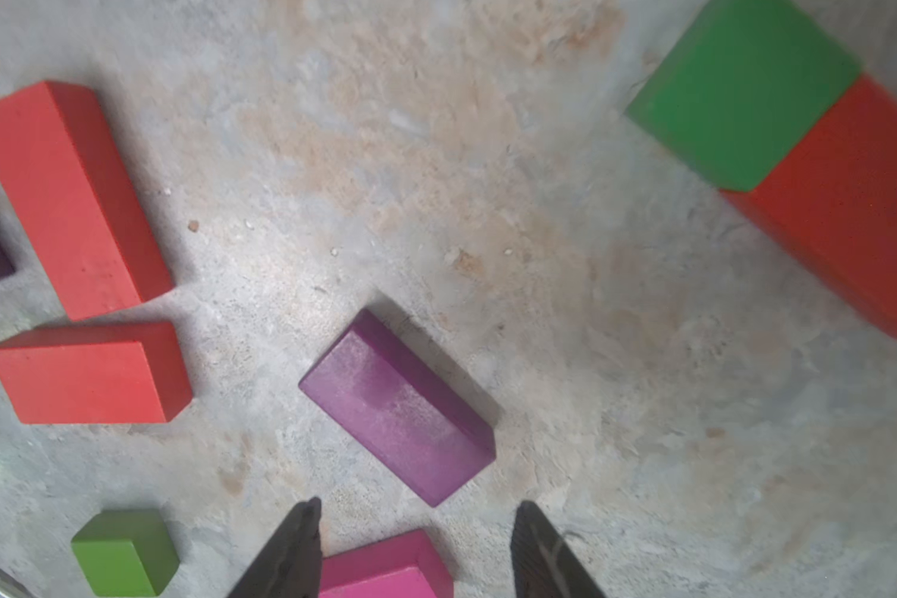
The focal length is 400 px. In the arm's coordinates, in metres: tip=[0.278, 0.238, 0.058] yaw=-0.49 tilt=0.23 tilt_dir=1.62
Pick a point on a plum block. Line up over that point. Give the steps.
Plum block: at (395, 407)
Going straight down, the gripper lands at: (429, 432)
Gap right in the picture ≈ -0.011 m
Gap up in the picture ≈ 0.008 m
Picture right, in the arm's axes = (cos(yaw), sin(yaw)) = (cos(-0.49), sin(-0.49)) = (0.882, -0.471)
Picture up, in the arm's axes = (-sin(yaw), cos(yaw)) = (0.471, 0.882)
Move = gap right * picture right + gap up * picture up = -0.011 * (0.882, -0.471) + 0.008 * (0.471, 0.882) = (-0.006, 0.012) m
New position = tip + move = (0.278, 0.238) + (-0.006, 0.012) = (0.272, 0.250) m
Length of the move = sqrt((-0.006)^2 + 0.012^2) = 0.013 m
Lined up before the move (within 0.02 m)? 0.013 < 0.02, so yes
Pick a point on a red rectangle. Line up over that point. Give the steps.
Red rectangle: at (877, 208)
Going straight down, the gripper lands at: (429, 432)
Gap right in the picture ≈ 0.102 m
Gap up in the picture ≈ 0.067 m
Picture right, in the arm's axes = (cos(yaw), sin(yaw)) = (cos(-0.49), sin(-0.49)) = (0.882, -0.471)
Picture up, in the arm's axes = (-sin(yaw), cos(yaw)) = (0.471, 0.882)
Move = gap right * picture right + gap up * picture up = 0.102 * (0.882, -0.471) + 0.067 * (0.471, 0.882) = (0.122, 0.011) m
New position = tip + move = (0.278, 0.238) + (0.122, 0.011) = (0.400, 0.249) m
Length of the move = sqrt(0.122^2 + 0.011^2) = 0.122 m
Lined up before the move (within 0.02 m)? 0.122 >= 0.02, so no
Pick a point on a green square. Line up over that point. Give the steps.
Green square: at (749, 80)
Going straight down, the gripper lands at: (429, 432)
Gap right in the picture ≈ 0.069 m
Gap up in the picture ≈ 0.092 m
Picture right, in the arm's axes = (cos(yaw), sin(yaw)) = (cos(-0.49), sin(-0.49)) = (0.882, -0.471)
Picture up, in the arm's axes = (-sin(yaw), cos(yaw)) = (0.471, 0.882)
Move = gap right * picture right + gap up * picture up = 0.069 * (0.882, -0.471) + 0.092 * (0.471, 0.882) = (0.104, 0.049) m
New position = tip + move = (0.278, 0.238) + (0.104, 0.049) = (0.382, 0.287) m
Length of the move = sqrt(0.104^2 + 0.049^2) = 0.115 m
Lined up before the move (within 0.02 m)? 0.115 >= 0.02, so no
